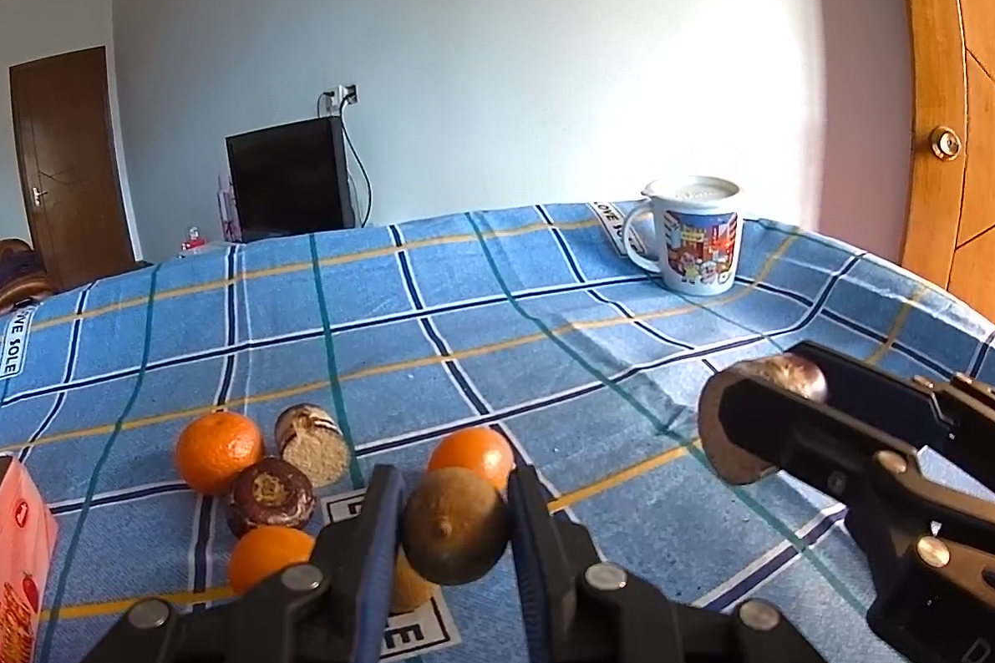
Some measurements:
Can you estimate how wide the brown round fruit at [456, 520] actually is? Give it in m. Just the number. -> 0.024
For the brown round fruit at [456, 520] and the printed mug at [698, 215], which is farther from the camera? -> printed mug
